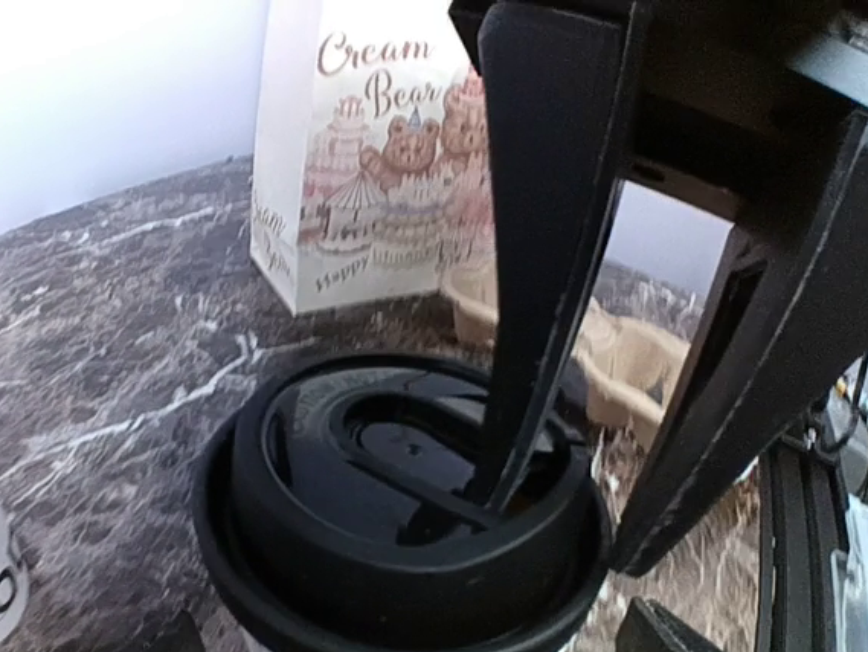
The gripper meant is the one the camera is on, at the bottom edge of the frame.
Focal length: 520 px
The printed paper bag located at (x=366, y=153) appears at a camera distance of 320 mm.
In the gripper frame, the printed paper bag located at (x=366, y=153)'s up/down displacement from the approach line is 85 mm up.
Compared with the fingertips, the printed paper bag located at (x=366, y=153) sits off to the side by 25 mm left.
